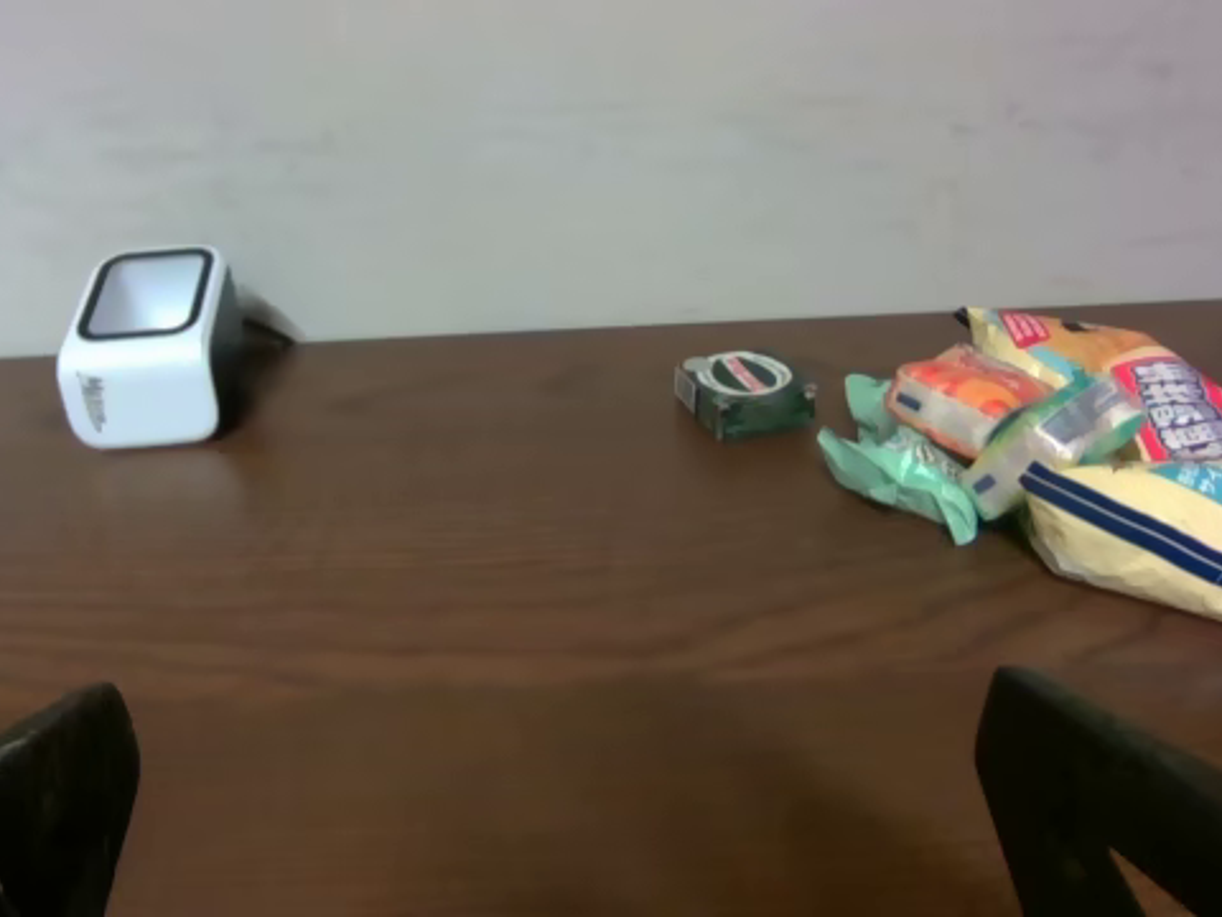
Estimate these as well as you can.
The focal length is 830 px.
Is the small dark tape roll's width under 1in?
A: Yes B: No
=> B
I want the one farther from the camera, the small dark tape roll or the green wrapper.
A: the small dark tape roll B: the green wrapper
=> A
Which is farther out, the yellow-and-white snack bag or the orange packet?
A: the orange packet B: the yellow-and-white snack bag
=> A
